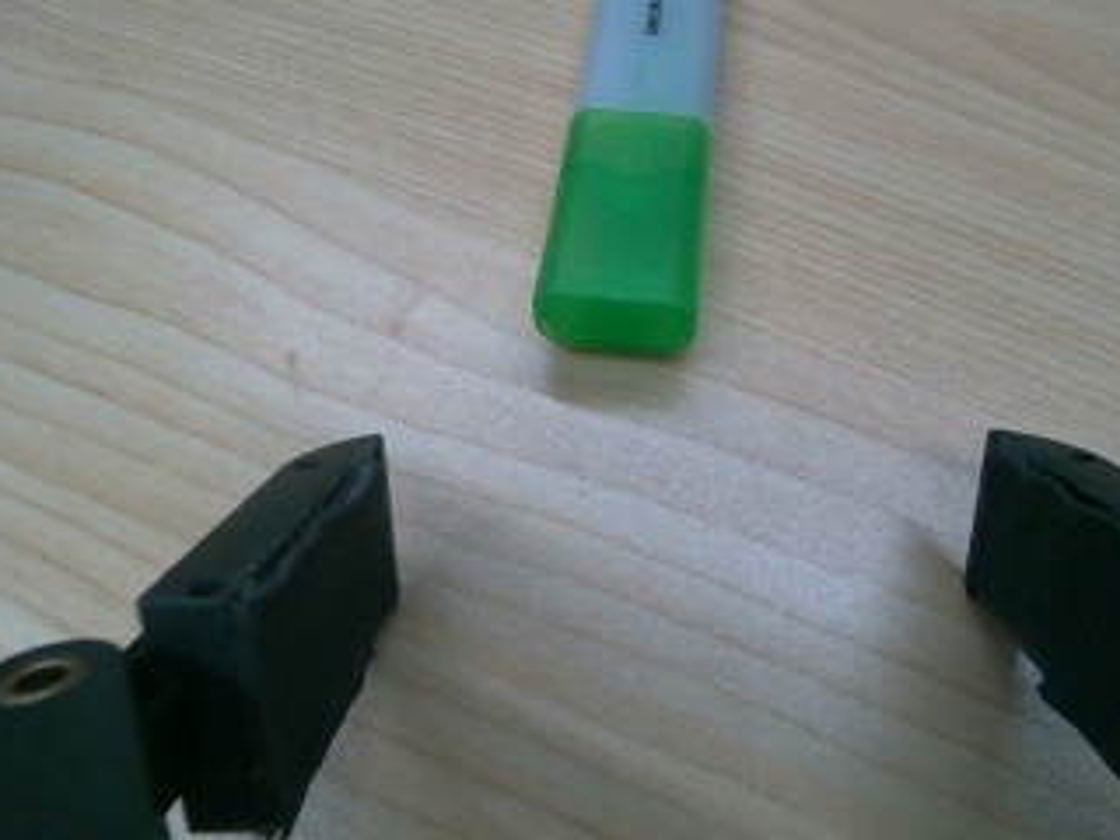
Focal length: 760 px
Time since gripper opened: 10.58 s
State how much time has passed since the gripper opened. 10.58 seconds have passed since the gripper opened.
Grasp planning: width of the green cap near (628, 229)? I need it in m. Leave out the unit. 0.023
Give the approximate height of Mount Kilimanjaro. Mount Kilimanjaro is about 5,895 meters tall.
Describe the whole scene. A highlighter-like object with a green translucent cap and a pale body lies on a light wood-grain surface, running out of view at the top. Two dark gripper fingers reach in from the lower left and the right, open and not holding anything.
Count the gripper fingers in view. Two gripper fingers
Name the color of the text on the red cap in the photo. The cap is green, not red, and the only visible text is dark lettering on the pale body above it.
